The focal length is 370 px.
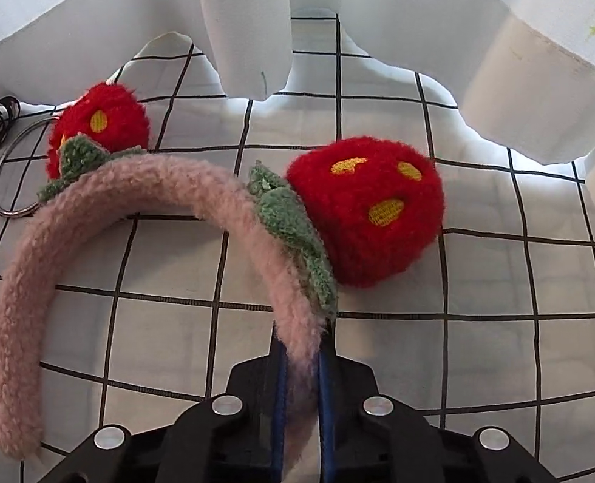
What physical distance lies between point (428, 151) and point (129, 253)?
0.500 feet

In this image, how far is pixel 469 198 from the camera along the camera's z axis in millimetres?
166

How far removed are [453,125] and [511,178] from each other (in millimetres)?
42

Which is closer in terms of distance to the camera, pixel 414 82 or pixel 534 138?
pixel 534 138

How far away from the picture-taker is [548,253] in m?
0.15

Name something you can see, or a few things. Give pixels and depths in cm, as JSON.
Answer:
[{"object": "pink fuzzy headband", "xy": [128, 192], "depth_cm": 14.9}]

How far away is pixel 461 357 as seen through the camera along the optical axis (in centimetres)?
13.8

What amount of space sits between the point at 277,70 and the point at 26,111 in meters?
0.19

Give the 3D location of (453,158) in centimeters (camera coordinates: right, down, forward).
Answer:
(7.9, -4.3, 17.5)

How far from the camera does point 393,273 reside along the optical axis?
13.4 centimetres

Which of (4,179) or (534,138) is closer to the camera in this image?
(534,138)

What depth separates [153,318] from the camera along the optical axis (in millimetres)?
147

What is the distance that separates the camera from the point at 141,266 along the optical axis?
0.16 metres

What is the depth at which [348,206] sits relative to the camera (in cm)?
12.0

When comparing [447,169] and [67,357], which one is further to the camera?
[447,169]

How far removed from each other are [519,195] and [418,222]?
84 millimetres

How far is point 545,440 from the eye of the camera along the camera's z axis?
0.393 ft

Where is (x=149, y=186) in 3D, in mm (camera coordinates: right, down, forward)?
(-61, -23, 145)
